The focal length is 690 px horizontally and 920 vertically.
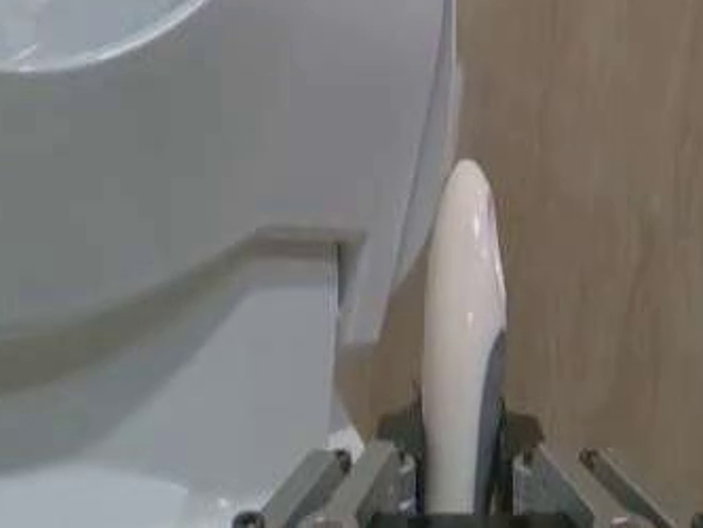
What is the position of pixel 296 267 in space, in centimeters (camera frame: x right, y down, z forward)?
(-2.2, 0.1, 28.4)

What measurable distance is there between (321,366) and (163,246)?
3.55 inches

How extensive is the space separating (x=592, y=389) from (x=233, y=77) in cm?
38.2

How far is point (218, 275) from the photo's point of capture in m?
0.264

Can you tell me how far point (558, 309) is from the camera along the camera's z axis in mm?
550

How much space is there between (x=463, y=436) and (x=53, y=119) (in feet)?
0.443

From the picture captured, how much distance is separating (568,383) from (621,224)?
0.104 meters

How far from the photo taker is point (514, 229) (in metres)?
0.592

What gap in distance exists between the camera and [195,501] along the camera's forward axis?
27.5 centimetres

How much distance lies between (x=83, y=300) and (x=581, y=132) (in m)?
0.431

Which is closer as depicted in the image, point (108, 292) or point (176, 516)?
point (108, 292)

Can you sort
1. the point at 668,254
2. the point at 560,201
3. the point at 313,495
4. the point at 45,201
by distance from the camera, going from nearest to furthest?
the point at 313,495 < the point at 45,201 < the point at 668,254 < the point at 560,201

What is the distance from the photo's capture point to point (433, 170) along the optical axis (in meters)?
0.314

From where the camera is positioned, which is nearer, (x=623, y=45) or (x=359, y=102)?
(x=359, y=102)

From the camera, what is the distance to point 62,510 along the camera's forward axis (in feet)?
0.810

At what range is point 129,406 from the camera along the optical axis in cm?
25.8

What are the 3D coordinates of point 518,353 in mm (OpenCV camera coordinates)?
(142, 58, 578)

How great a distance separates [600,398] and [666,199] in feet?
0.410

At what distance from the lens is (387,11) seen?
0.280 m

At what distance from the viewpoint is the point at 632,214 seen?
0.507 metres

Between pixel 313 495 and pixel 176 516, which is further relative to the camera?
pixel 176 516

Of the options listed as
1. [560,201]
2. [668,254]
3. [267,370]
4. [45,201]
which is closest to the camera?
[45,201]

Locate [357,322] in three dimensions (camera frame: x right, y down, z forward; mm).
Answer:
(3, 19, 307)
